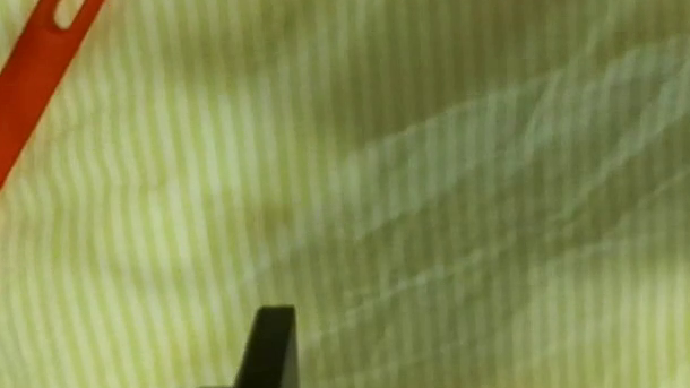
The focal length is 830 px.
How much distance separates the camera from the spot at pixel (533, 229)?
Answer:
About 352 mm
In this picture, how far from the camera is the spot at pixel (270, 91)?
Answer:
About 338 mm
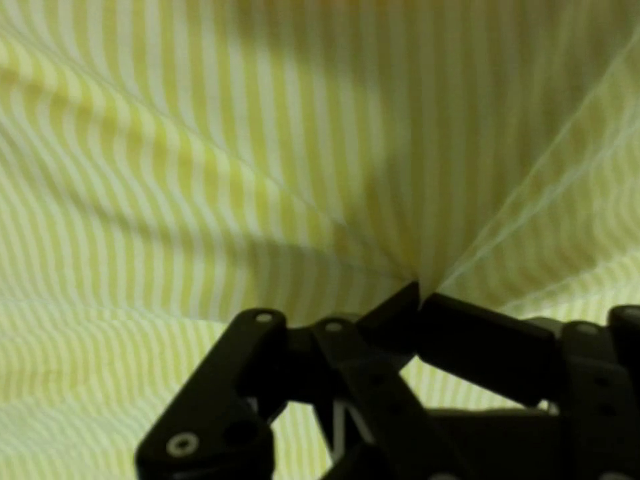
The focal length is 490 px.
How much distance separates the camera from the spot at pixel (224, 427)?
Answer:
About 90 mm
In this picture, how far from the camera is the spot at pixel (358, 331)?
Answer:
About 126 mm
